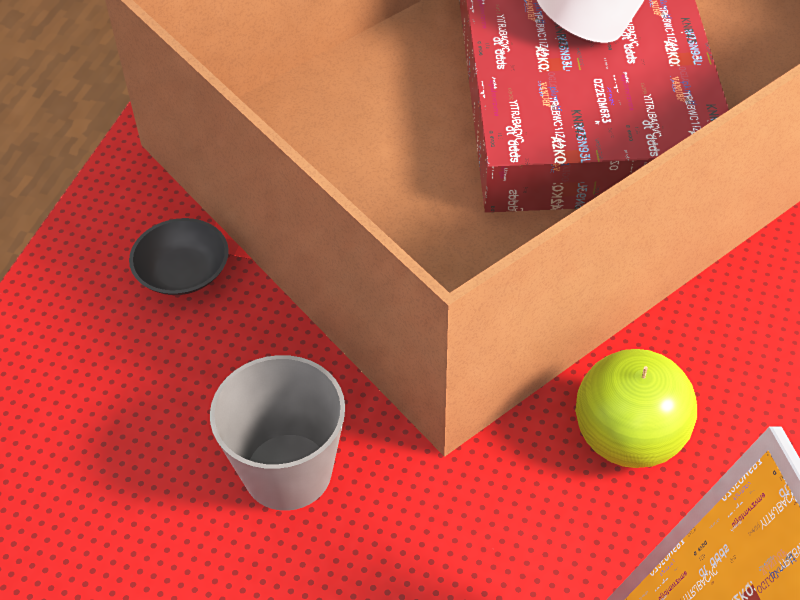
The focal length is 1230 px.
### how far away is the bowl at column 178, row 256 from the camera in this shot
966 mm

### I need to know which is nearer the camera, the spot at column 576, row 66 or the spot at column 519, row 337.
the spot at column 519, row 337

### how far between the spot at column 620, row 94 and the bowl at column 178, row 256
378 mm

